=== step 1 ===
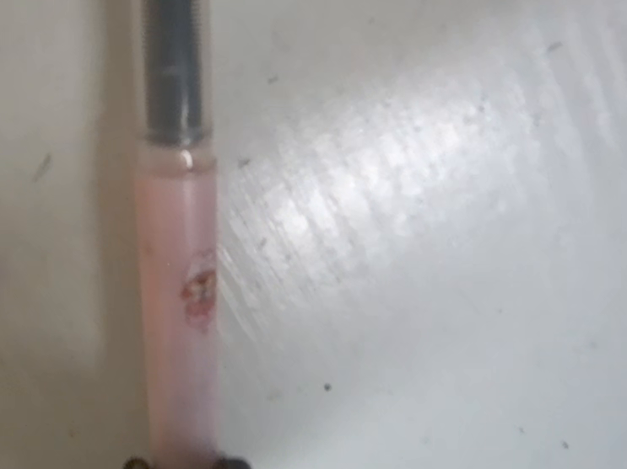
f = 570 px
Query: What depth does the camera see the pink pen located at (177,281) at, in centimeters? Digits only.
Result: 8.2
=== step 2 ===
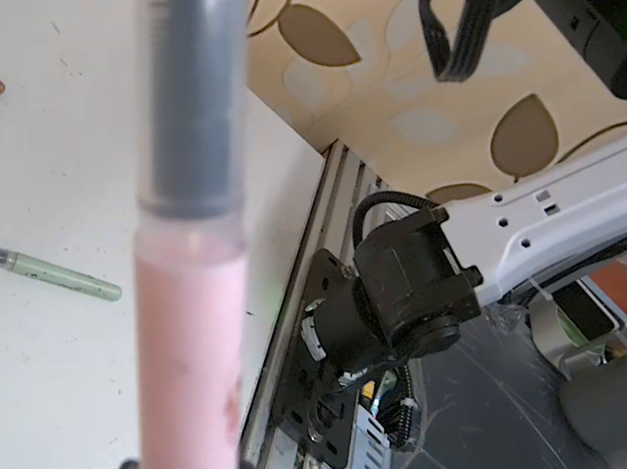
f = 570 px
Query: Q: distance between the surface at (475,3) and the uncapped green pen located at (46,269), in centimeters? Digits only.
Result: 31.1
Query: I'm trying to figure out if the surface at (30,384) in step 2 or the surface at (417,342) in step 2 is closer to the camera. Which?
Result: surface at (30,384) in step 2
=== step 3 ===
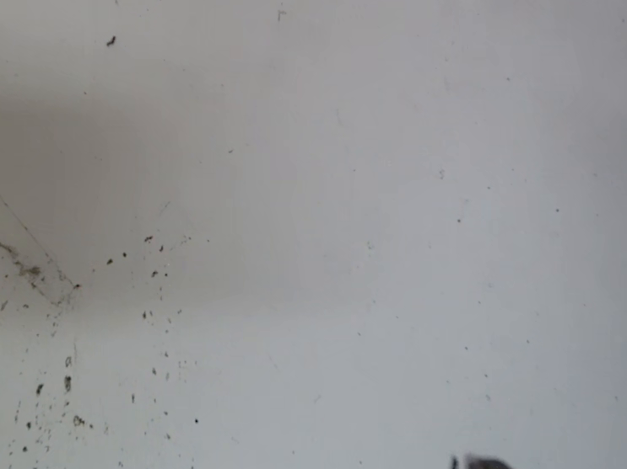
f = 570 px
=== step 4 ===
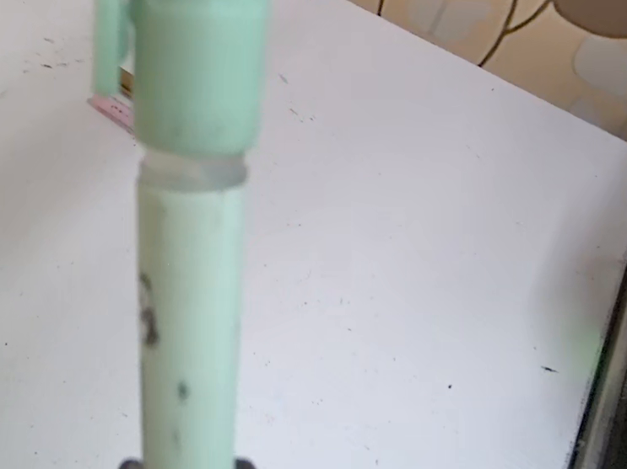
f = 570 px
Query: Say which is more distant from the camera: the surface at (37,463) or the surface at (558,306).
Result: surface at (558,306)
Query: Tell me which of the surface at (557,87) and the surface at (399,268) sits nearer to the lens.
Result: surface at (399,268)
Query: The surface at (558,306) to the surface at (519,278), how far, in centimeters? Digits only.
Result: 3.1
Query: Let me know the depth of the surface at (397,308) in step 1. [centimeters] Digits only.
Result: 10.6
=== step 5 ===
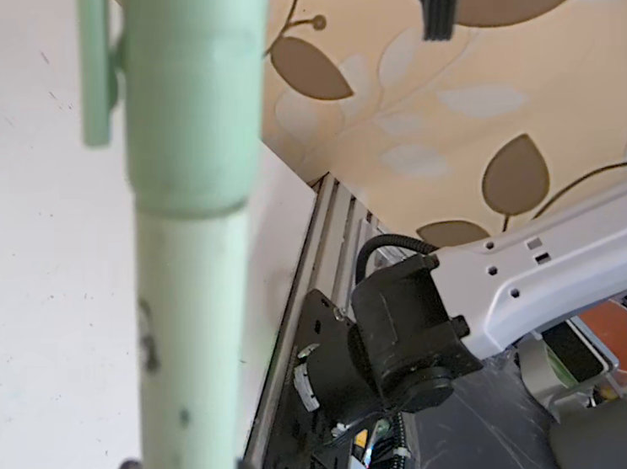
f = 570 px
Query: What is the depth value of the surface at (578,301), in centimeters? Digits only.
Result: 40.7
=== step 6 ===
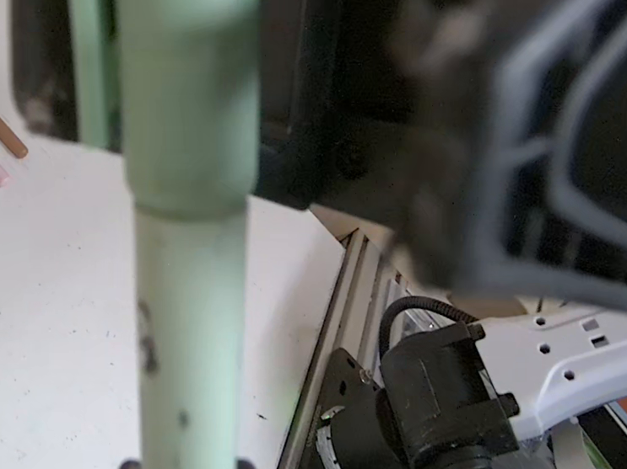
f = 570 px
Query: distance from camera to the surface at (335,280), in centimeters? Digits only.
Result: 65.4
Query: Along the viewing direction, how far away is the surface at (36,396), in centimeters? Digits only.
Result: 32.0
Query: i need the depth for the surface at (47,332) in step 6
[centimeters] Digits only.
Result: 34.5
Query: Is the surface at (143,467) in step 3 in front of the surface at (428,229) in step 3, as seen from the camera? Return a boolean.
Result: True
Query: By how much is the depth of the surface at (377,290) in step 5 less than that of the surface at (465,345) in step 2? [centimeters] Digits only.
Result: 25.7
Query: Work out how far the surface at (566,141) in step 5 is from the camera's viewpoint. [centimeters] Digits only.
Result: 70.5
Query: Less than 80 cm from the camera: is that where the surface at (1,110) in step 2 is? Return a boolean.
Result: True
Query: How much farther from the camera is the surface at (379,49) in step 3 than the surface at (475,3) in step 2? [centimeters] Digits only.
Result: 14.0
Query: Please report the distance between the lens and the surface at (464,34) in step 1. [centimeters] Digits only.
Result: 9.2
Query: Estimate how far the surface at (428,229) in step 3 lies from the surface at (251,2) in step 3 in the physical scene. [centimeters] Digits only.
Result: 13.3
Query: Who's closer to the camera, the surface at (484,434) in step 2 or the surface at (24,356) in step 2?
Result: surface at (24,356) in step 2
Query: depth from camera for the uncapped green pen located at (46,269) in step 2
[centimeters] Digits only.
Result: 35.7
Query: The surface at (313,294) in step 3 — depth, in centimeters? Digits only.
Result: 25.8
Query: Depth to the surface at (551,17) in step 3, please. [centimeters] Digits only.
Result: 34.6
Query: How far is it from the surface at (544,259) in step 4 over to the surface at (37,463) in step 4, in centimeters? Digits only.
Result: 39.3
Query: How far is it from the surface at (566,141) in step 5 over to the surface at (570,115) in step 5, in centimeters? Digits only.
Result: 3.0
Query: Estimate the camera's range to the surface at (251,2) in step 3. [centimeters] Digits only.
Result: 26.5
